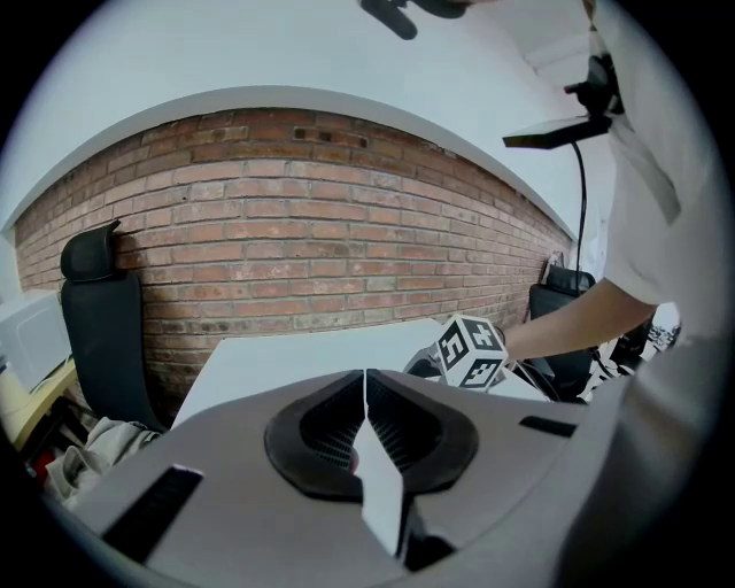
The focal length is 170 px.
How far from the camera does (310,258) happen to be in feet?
1.692

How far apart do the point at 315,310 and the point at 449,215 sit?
2.113 ft

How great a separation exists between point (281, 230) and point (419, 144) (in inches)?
22.75

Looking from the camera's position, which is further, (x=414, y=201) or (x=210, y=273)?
(x=414, y=201)

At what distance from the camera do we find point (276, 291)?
0.507 m

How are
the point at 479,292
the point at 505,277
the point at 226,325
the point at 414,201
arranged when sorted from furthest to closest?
the point at 505,277
the point at 479,292
the point at 414,201
the point at 226,325

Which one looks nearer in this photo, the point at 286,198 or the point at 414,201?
the point at 286,198

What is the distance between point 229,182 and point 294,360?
54.2cm

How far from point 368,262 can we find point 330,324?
0.253 metres

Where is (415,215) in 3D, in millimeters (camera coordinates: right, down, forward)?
(182, -278, 591)

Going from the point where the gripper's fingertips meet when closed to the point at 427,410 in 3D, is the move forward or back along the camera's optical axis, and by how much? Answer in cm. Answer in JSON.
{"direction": "back", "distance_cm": 4.9}

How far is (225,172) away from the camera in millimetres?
357

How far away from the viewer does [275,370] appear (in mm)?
390

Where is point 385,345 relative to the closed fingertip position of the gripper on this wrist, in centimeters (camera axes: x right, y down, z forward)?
(5.6, 12.1, 43.4)

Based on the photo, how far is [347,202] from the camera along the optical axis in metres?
0.504

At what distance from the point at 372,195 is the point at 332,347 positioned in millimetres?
499

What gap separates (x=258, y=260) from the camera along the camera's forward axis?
466mm

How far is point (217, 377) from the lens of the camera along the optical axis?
325 millimetres

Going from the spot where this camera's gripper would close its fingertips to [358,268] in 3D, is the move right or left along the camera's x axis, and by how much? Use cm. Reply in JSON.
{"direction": "left", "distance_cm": 3.0}

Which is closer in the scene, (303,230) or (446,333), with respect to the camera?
(446,333)

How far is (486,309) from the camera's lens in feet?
2.975

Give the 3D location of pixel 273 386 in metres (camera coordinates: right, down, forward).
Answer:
(-0.208, 0.217, 0.340)

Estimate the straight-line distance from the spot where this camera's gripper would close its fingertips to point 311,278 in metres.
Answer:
0.469

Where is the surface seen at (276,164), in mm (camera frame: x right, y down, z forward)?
(-256, -364, 402)

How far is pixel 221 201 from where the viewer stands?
0.379 meters

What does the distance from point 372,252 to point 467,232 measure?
0.478m

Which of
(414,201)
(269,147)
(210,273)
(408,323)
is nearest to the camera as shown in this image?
(269,147)
